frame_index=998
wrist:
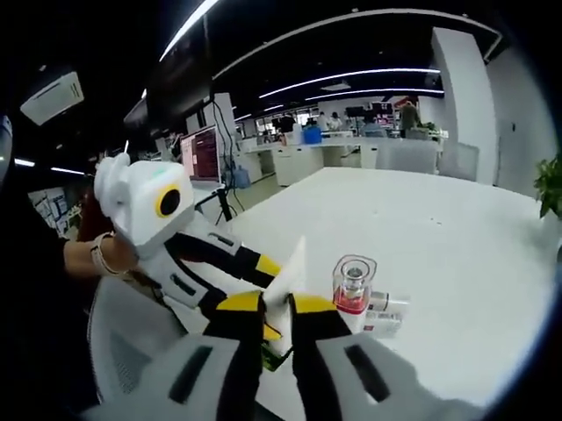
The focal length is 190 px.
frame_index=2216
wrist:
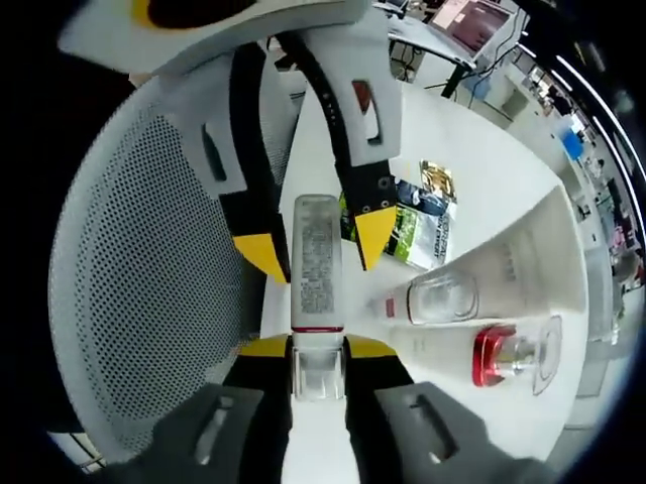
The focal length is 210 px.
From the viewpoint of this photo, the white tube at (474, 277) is 10.6 centimetres away.
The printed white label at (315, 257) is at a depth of 11.7 centimetres.
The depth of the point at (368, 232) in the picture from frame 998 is 46.5 centimetres.
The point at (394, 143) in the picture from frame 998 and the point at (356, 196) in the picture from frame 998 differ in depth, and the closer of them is the point at (356, 196) in the picture from frame 998.
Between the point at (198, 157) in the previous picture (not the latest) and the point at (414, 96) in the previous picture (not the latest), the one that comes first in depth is the point at (198, 157) in the previous picture (not the latest).
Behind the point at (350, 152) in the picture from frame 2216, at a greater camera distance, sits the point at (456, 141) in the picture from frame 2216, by 24.7 centimetres.
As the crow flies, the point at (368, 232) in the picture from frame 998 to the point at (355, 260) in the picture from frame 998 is 34.6 centimetres.
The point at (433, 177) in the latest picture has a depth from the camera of 27.7 centimetres.
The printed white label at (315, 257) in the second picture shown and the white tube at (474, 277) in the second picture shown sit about 10.0 centimetres from each other.
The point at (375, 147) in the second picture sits 7.6 centimetres from the camera.
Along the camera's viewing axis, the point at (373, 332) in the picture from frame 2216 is 19.8 centimetres out.
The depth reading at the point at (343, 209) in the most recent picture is 23.8 centimetres.
